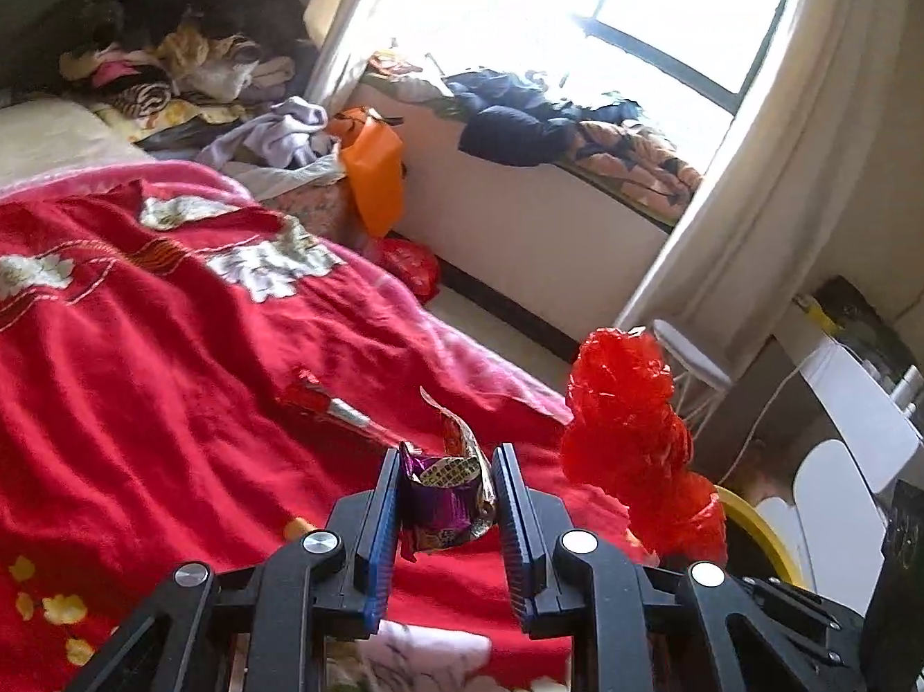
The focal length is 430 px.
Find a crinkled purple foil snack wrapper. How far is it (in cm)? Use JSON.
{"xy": [449, 495], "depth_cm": 10.0}
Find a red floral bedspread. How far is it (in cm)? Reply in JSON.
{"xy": [87, 419], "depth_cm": 18.7}
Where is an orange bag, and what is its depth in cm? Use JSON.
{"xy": [372, 148], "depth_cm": 132.0}
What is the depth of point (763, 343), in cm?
119.9
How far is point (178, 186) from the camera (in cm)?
48.1
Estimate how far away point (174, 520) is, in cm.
18.0
